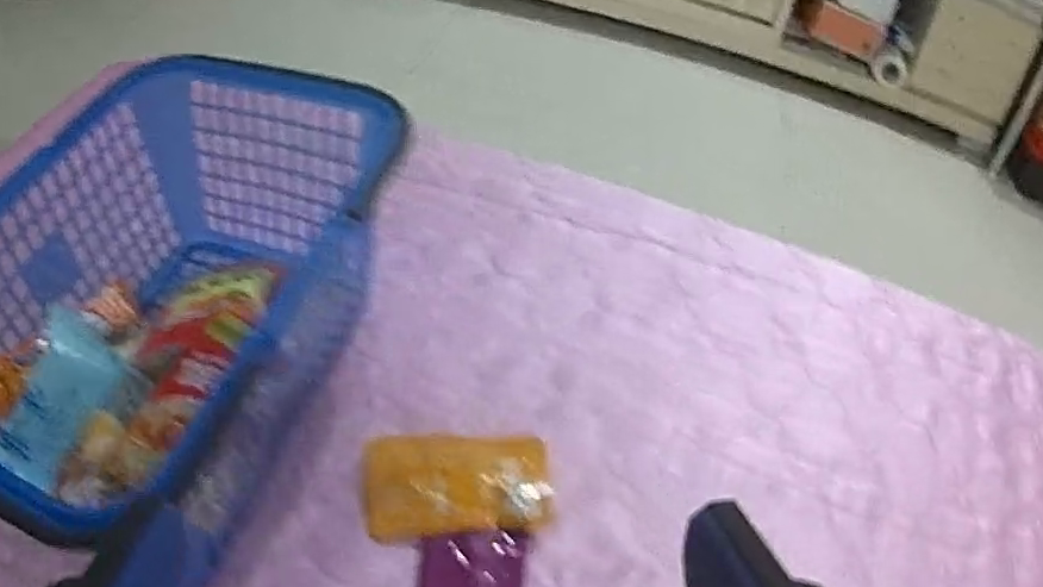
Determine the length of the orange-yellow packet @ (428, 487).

close to 9.2 cm

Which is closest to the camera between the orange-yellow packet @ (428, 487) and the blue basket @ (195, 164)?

The orange-yellow packet, I think.

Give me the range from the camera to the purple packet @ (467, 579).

The purple packet @ (467, 579) sits about 32.0 cm away.

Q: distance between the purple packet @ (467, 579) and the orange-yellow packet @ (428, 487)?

I get 5.0 cm.

